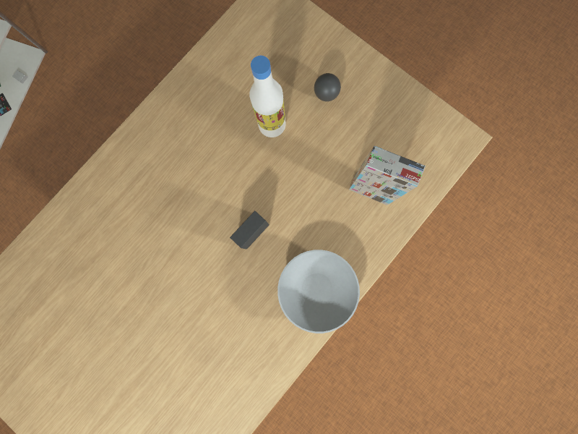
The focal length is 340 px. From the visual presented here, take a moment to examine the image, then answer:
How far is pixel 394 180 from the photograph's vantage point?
556mm

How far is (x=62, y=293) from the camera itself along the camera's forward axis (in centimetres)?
71.9

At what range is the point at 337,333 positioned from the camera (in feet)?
4.187

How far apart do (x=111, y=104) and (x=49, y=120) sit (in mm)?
264

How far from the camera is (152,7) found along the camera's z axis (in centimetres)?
146.6

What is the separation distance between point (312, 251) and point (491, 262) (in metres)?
0.959

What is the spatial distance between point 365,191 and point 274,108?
0.240 m

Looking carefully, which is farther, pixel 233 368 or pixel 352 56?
pixel 352 56

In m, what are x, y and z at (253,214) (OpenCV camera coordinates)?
(-0.066, -0.005, 0.651)

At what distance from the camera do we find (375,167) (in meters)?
0.542

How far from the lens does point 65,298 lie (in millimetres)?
718

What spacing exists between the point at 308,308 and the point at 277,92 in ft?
1.371

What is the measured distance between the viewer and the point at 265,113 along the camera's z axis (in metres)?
0.629

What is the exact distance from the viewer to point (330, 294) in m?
0.699

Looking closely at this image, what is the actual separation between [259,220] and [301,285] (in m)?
0.164

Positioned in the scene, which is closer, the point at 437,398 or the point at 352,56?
the point at 352,56

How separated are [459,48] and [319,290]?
4.145 feet

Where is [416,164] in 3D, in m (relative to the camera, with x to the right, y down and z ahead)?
(0.201, -0.083, 0.541)

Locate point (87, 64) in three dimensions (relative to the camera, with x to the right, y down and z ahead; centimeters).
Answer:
(-84.5, -64.2, 144.1)

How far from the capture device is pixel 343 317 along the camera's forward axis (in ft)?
2.169

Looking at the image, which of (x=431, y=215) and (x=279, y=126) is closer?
(x=279, y=126)

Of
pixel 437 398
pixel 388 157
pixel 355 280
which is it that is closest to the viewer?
pixel 388 157

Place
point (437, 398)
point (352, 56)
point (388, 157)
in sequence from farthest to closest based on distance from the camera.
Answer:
point (437, 398) → point (352, 56) → point (388, 157)
